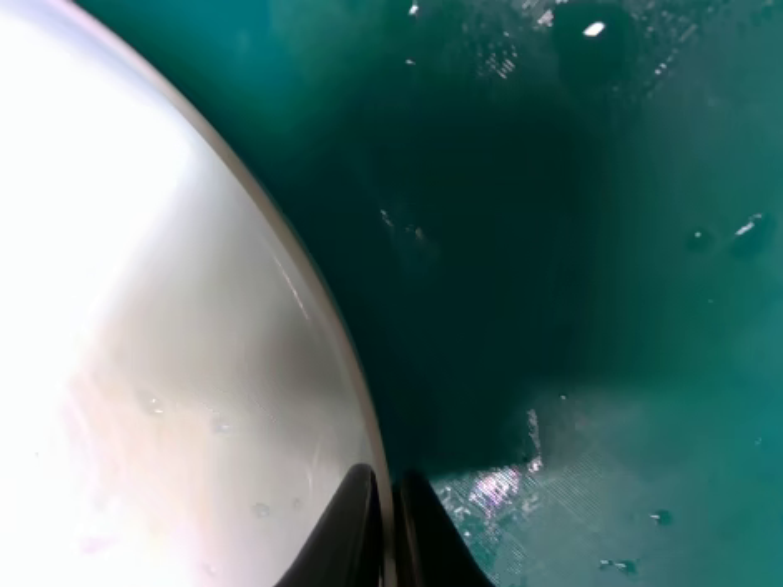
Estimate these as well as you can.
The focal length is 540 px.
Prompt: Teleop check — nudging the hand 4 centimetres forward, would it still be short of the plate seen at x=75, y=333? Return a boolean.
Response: false

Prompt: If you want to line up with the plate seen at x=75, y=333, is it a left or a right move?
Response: left

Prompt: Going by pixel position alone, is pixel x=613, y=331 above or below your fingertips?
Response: above

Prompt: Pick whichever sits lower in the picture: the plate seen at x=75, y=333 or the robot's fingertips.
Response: the robot's fingertips

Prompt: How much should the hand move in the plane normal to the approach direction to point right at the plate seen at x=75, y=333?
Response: 5.9 centimetres left, then 2.2 centimetres up

